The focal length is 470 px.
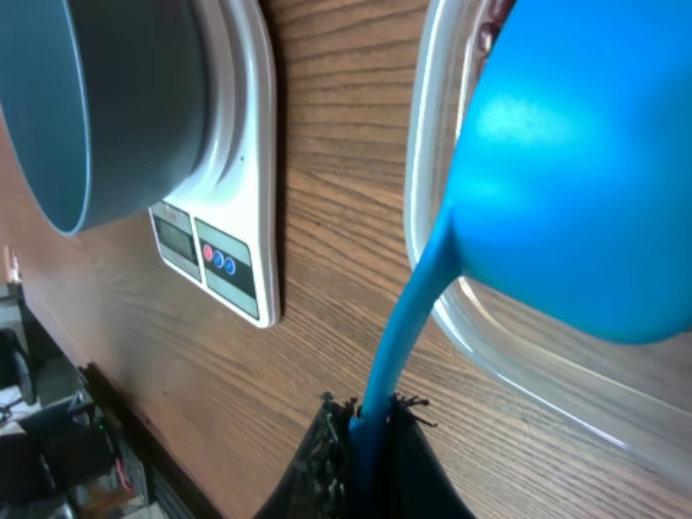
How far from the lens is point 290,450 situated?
34.8 centimetres

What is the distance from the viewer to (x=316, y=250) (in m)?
0.274

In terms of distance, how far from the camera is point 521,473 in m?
0.203

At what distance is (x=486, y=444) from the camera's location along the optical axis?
21.4 centimetres

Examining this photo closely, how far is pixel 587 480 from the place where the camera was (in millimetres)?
180

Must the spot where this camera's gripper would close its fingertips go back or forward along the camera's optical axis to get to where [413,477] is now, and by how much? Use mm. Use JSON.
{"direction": "back", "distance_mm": 33}

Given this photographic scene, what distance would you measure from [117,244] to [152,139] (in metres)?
0.341

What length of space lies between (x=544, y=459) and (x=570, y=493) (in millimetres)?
16

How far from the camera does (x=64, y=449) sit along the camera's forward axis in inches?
22.13

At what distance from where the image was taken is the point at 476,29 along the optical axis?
10.5 cm

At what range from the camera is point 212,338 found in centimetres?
40.0

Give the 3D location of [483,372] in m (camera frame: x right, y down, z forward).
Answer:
(0.062, 0.051, 0.207)

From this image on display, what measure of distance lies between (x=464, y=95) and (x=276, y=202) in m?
0.194

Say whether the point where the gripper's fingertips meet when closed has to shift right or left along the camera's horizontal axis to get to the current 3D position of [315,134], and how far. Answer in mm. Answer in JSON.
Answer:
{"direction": "left", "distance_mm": 23}

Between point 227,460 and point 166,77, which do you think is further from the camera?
point 227,460

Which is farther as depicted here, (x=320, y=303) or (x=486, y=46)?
(x=320, y=303)

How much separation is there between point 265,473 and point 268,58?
1.028 ft

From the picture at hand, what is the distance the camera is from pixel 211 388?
425 millimetres

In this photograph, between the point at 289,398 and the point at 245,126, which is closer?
the point at 245,126

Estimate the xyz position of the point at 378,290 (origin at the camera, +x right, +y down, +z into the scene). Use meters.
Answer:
(0.017, 0.016, 0.244)

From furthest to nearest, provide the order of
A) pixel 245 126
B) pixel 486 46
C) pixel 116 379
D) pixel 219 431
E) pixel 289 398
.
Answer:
pixel 116 379 → pixel 219 431 → pixel 289 398 → pixel 245 126 → pixel 486 46

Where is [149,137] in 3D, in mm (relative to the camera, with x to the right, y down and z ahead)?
(-89, -56, 218)

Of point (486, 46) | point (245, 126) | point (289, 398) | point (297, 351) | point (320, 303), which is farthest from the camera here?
point (289, 398)

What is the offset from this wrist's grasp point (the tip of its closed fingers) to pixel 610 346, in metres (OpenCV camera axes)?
(0.090, -0.003, 0.068)

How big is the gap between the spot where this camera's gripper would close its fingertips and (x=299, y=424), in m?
0.254

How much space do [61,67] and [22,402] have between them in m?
4.242

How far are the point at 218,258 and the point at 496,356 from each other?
0.794ft
